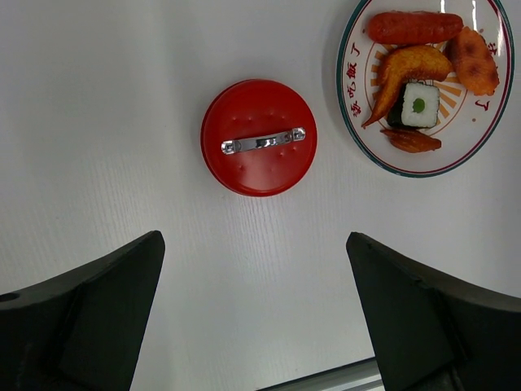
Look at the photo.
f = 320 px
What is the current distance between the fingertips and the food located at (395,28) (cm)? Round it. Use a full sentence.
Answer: The food located at (395,28) lies roughly 25 cm from the fingertips.
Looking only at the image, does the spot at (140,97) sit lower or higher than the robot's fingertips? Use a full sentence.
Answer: The spot at (140,97) is higher in the image.
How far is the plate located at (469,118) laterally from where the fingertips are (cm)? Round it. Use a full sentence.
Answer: The lateral offset of the plate located at (469,118) from the gripper fingertips is 23 cm to the right.
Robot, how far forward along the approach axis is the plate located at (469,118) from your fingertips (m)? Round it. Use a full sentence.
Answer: The fingertips would draw level with the plate located at (469,118) after a forward move of 0.21 m.
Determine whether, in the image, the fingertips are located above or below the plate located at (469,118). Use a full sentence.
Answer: The fingertips appear below the plate located at (469,118) in the image.
